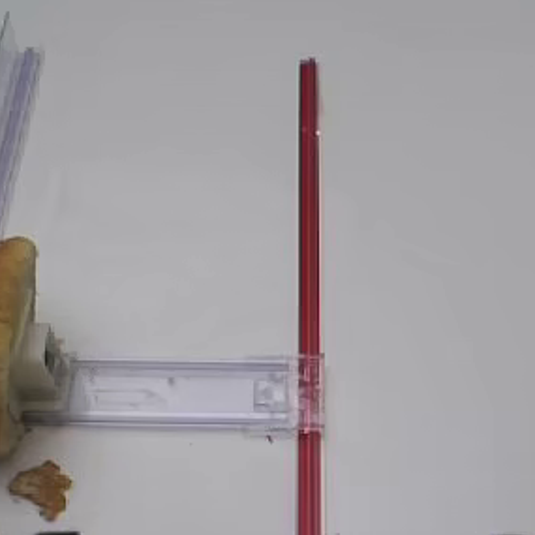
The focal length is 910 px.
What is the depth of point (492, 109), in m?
0.523
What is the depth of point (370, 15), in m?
0.567
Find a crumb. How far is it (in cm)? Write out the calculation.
Pixel: (44, 485)
Opposite edges: (24, 472), (67, 503)
Apparent size = sqrt((67 - 24)^2 + (503 - 472)^2) = 53 px
Real size ≈ 2.4 cm
Depth = focal length * real size / apparent size = 910 * 2.4 / 53 = 41.2 cm
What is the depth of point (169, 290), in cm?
45.0
